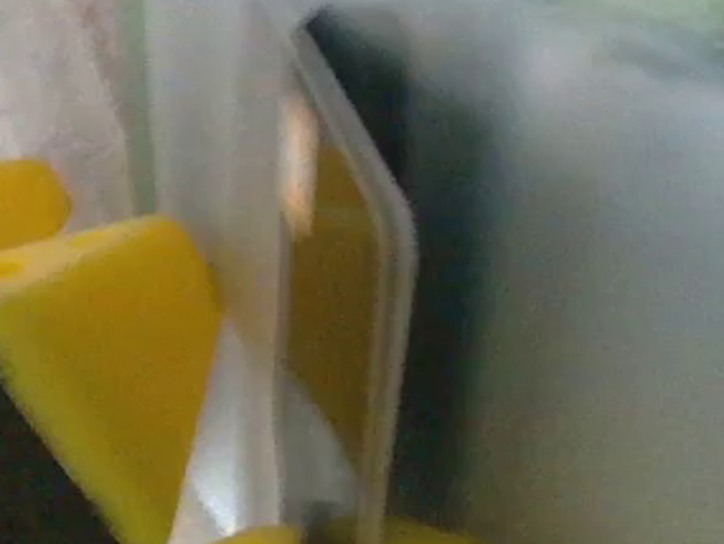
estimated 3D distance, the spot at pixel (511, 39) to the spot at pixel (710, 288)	0.028 m
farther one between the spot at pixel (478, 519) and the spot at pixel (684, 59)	the spot at pixel (478, 519)
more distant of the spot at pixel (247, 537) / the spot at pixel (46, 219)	the spot at pixel (46, 219)
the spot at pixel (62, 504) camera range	0.103 m
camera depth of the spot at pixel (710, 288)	0.072 m
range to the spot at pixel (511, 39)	0.085 m
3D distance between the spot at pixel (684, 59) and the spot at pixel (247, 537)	0.053 m
